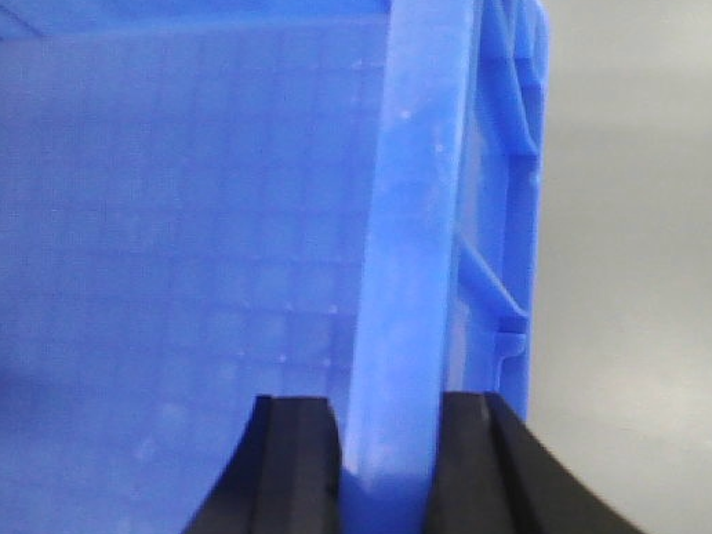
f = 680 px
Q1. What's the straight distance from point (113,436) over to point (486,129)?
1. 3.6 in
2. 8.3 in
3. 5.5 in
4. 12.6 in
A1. 2.

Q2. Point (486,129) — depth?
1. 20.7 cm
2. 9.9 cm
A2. 1.

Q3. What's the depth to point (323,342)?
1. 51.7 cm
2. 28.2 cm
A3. 2.

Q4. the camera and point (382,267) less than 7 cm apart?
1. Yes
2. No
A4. 2.

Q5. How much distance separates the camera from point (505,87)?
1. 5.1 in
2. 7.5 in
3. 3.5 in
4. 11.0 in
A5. 2.

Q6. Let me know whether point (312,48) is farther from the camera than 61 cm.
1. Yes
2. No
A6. 2.

